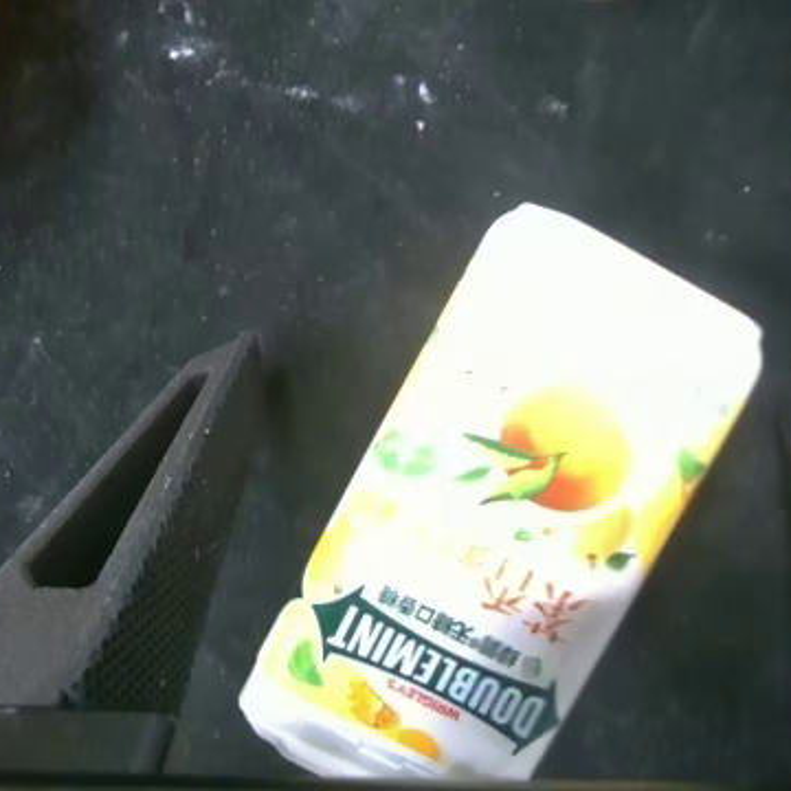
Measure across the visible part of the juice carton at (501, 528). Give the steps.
Real size ≈ 4.0 cm
Edges: (367, 453), (631, 601)
Apparent size = sqrt((631 - 367)^2 + (601 - 453)^2) = 303 px
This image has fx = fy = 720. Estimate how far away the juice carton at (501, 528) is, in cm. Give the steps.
Distance from the camera = focal length * real size / apparent size = 720 * 4.0 / 303 = 9.5 cm
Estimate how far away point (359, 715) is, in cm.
9.3
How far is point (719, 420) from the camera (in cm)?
9.3
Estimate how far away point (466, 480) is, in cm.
9.2
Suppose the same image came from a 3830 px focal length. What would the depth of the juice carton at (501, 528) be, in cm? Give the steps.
Distance from the camera = focal length * real size / apparent size = 3830 * 4.0 / 303 = 50.6 cm
